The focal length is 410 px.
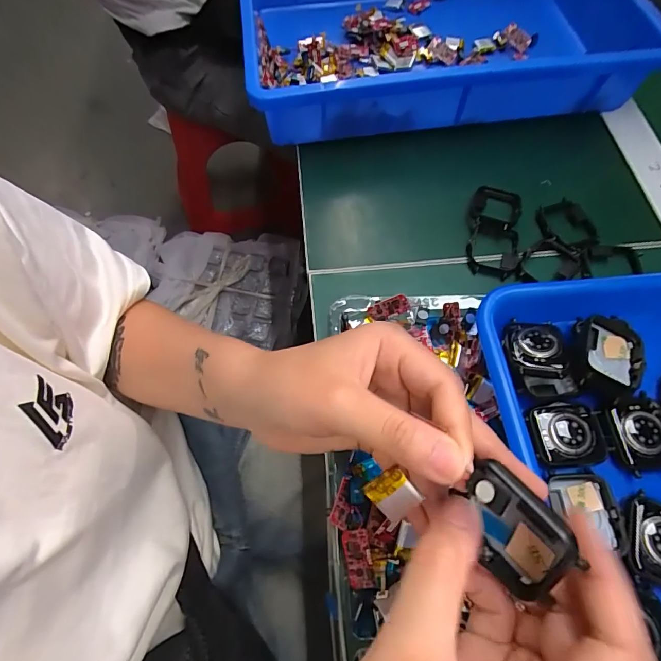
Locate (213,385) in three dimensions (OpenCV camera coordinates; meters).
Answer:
(-0.066, 0.031, 0.233)

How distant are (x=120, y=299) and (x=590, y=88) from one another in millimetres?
434

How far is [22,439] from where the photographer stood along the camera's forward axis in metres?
0.19

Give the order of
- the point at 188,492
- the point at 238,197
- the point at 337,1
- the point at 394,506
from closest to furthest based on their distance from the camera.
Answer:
the point at 394,506 < the point at 188,492 < the point at 337,1 < the point at 238,197

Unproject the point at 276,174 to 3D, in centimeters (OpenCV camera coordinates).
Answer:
(-20.4, -58.3, 152.5)

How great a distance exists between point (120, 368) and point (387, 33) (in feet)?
1.41

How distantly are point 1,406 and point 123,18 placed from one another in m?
0.93

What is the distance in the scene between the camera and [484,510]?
0.17 meters

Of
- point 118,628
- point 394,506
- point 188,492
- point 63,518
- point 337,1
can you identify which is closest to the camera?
point 394,506

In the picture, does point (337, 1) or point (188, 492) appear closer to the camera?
point (188, 492)

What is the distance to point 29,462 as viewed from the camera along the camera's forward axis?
193mm

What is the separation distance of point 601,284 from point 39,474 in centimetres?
34.2

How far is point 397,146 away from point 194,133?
75.3 cm

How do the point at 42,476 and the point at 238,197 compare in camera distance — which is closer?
the point at 42,476

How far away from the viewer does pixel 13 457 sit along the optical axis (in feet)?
0.61

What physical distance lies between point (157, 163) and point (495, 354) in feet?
5.08

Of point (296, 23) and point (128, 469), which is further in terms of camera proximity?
point (296, 23)

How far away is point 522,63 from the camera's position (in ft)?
1.09

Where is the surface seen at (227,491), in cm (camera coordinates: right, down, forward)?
(-9.3, 14.5, 37.3)

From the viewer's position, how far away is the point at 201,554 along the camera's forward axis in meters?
0.34

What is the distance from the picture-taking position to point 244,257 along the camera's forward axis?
99.4 cm

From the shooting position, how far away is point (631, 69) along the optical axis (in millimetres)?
352

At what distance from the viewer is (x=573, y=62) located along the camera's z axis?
337 millimetres
